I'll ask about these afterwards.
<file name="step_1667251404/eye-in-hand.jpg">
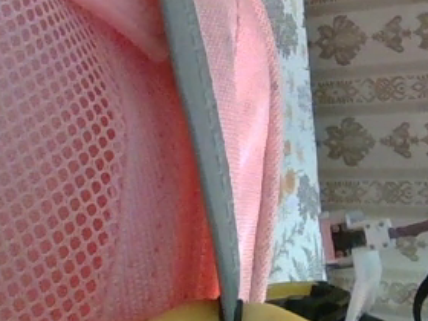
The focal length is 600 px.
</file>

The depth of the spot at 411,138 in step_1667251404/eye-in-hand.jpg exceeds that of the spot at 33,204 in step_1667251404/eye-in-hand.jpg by 67.4cm.
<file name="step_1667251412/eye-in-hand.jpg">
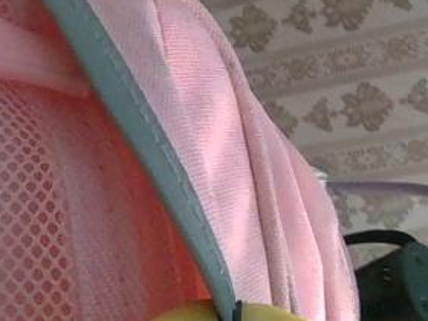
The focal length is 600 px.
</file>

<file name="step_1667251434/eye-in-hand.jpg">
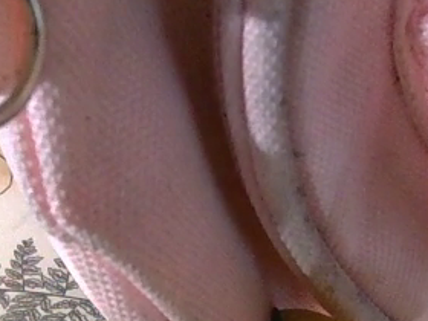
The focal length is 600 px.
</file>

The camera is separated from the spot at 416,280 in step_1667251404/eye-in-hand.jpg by 81.8cm.
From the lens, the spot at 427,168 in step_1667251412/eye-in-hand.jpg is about 81.1cm away.
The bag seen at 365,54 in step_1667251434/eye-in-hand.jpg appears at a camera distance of 8.5cm.
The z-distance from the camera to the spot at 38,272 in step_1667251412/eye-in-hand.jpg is 10.8cm.
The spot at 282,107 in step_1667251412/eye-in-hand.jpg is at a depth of 85.3cm.
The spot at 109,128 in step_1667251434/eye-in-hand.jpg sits 6.5cm from the camera.
